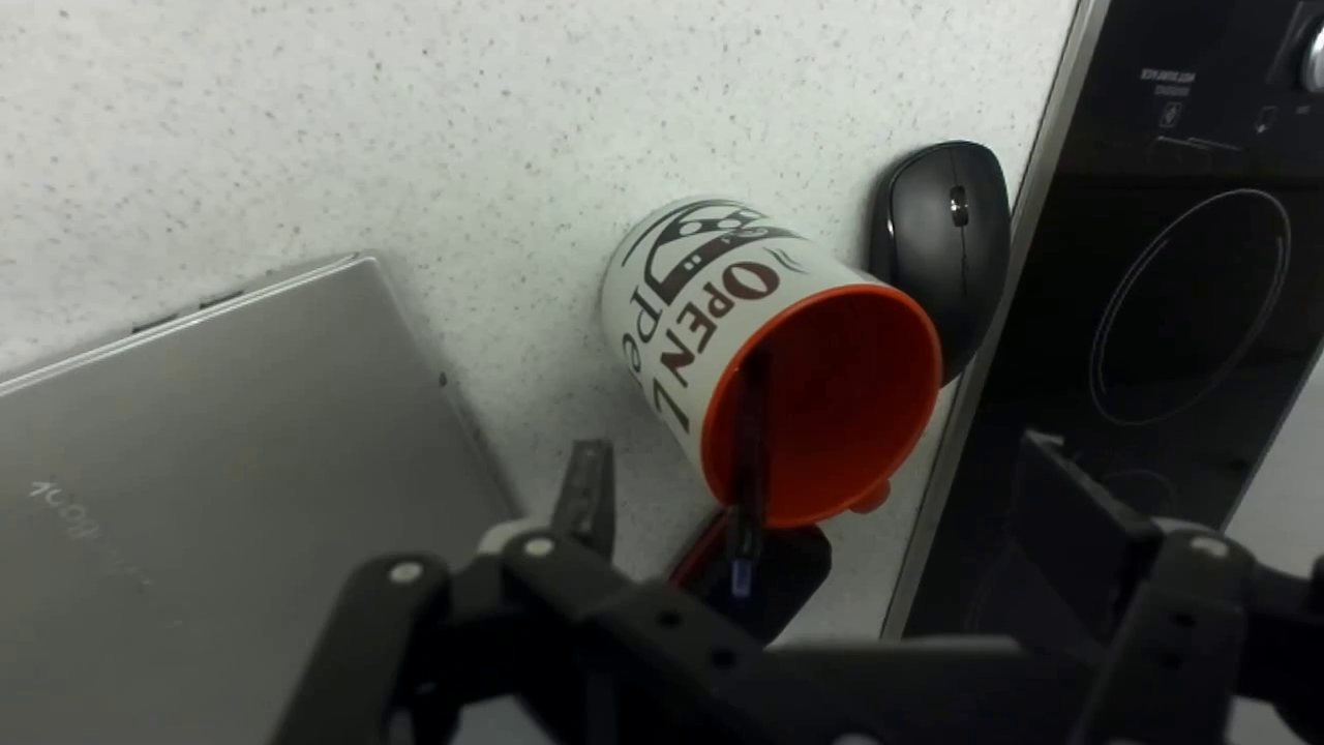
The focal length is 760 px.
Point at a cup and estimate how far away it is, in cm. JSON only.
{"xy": [724, 288], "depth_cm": 22.3}
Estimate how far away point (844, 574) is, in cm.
42.3
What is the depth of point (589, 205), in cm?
27.0
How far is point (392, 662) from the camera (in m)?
0.09
